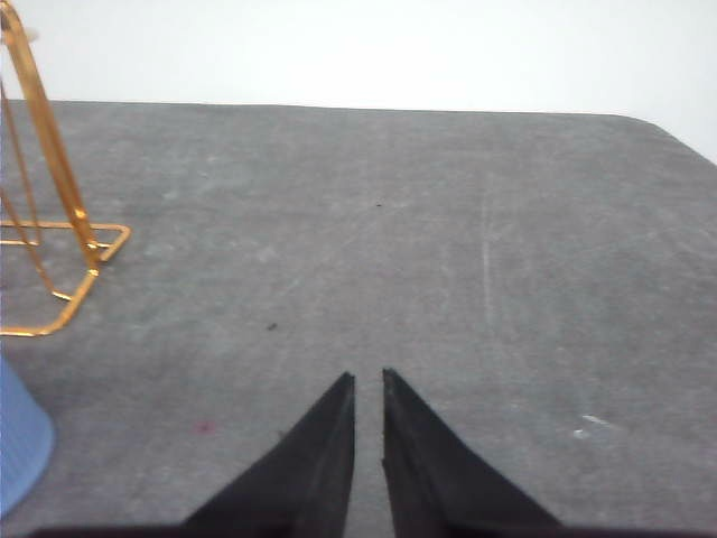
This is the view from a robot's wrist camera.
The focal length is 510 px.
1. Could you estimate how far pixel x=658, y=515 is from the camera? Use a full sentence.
Pixel x=658, y=515 sits 21.8 centimeters from the camera.
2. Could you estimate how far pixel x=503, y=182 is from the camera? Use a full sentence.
Pixel x=503, y=182 sits 50.2 centimeters from the camera.
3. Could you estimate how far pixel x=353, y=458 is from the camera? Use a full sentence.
Pixel x=353, y=458 sits 11.3 centimeters from the camera.
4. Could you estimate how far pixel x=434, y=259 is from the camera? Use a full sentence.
Pixel x=434, y=259 sits 38.1 centimeters from the camera.
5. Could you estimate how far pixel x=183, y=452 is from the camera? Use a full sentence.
Pixel x=183, y=452 sits 23.7 centimeters from the camera.
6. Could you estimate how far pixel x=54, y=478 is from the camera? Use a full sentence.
Pixel x=54, y=478 sits 22.4 centimeters from the camera.
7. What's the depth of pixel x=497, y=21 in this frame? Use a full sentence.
Pixel x=497, y=21 is at a depth of 62.9 centimeters.
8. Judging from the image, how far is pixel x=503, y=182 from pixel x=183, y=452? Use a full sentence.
The Euclidean distance from pixel x=503, y=182 to pixel x=183, y=452 measures 38.4 centimeters.
